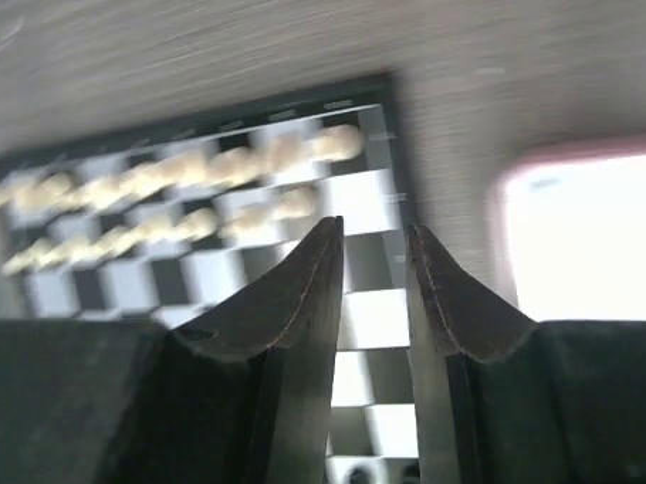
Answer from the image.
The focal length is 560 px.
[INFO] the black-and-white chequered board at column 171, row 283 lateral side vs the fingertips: Left.
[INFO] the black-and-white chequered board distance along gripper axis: 8cm.
